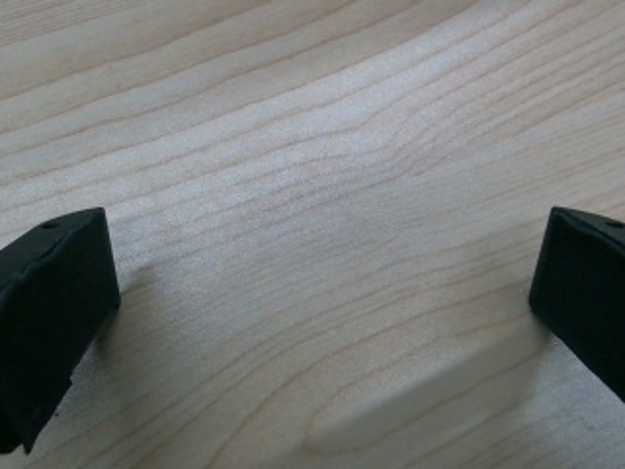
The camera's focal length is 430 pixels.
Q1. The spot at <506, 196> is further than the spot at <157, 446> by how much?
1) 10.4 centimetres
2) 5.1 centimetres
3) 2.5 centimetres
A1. 3) 2.5 centimetres

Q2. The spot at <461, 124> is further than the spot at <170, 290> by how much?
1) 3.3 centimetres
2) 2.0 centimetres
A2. 2) 2.0 centimetres

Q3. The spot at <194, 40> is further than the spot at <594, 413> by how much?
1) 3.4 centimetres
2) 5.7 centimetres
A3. 1) 3.4 centimetres

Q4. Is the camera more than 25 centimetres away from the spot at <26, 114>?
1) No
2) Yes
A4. 1) No

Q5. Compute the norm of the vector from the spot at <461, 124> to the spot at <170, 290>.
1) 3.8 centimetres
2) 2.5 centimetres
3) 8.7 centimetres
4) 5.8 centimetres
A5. 3) 8.7 centimetres

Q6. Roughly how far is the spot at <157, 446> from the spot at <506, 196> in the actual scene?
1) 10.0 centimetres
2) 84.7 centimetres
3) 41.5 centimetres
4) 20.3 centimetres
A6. 1) 10.0 centimetres

